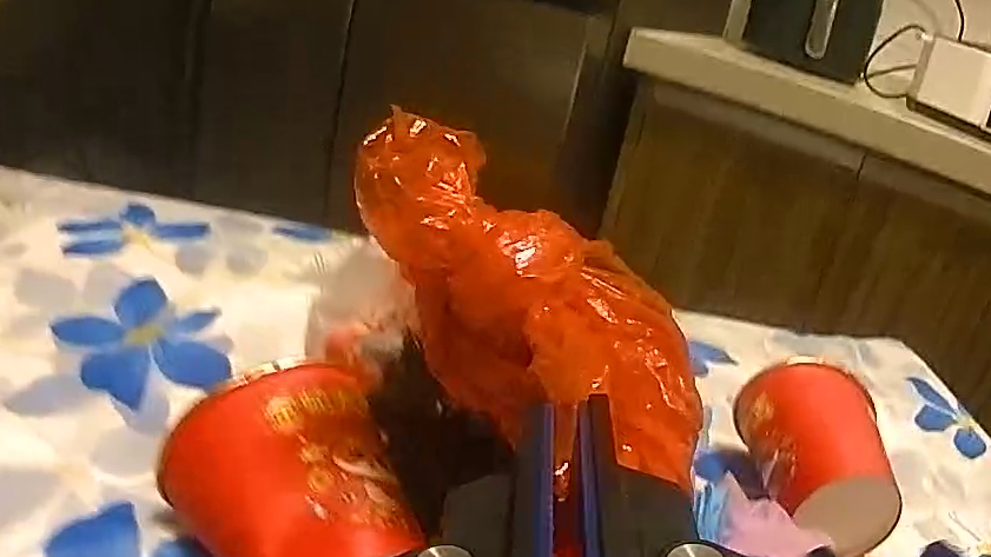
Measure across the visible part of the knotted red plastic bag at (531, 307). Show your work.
Real size ≈ 5.0 cm
Edges: (455, 402), (587, 240)
Size in the image = √((587 - 455)² + (402 - 240)²) = 209 px
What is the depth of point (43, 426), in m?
0.234
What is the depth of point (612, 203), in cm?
102.4
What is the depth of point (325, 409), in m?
0.227
